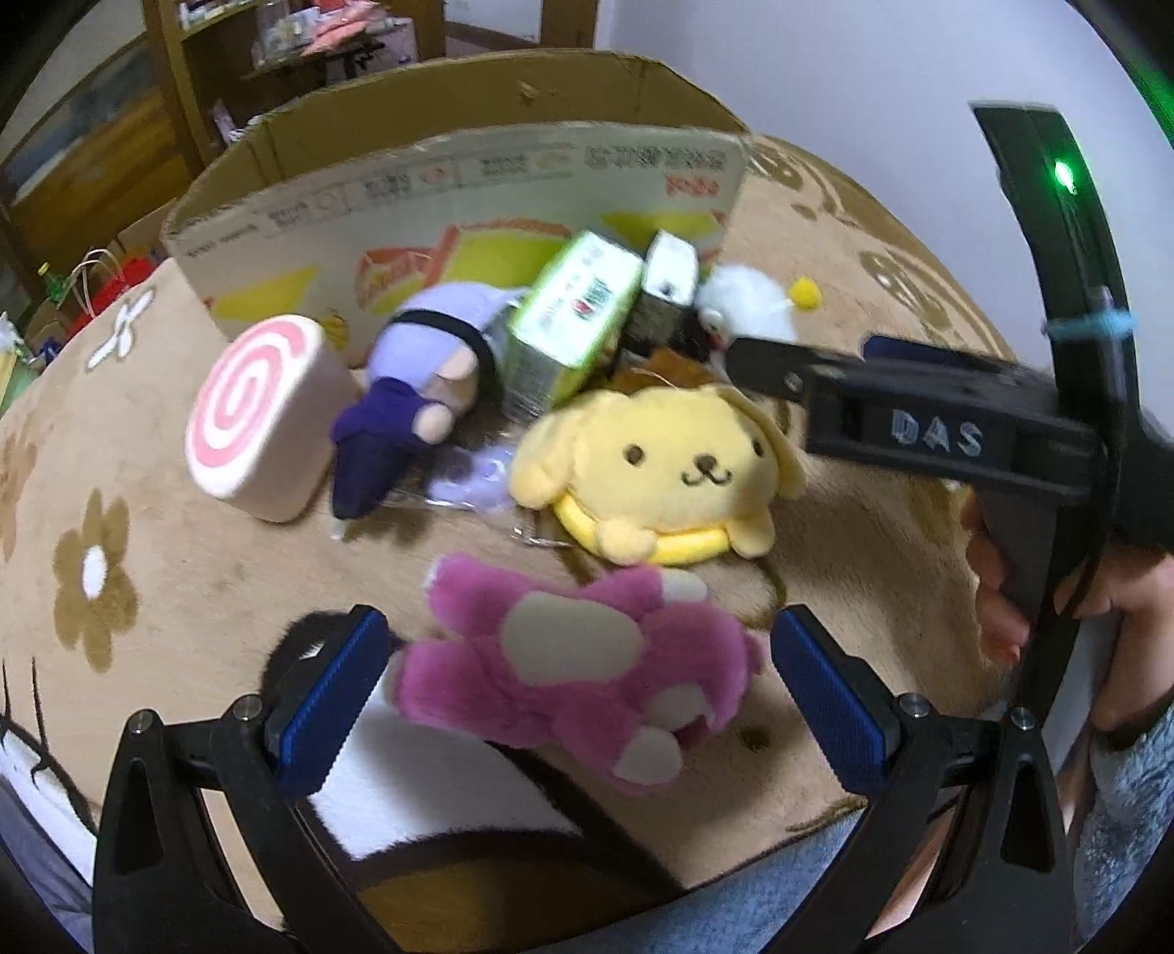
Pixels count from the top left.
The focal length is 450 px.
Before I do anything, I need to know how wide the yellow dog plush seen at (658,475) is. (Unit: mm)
Roughly 65 mm.
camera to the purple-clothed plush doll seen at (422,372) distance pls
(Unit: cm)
It's 15.2 cm away.
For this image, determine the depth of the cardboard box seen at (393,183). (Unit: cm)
13.3 cm, roughly.
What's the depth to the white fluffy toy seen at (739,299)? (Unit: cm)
It's 17.8 cm away.
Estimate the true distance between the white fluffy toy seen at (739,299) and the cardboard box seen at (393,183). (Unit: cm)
My estimate is 15.1 cm.
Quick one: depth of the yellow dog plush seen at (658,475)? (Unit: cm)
About 15.3 cm from the camera.
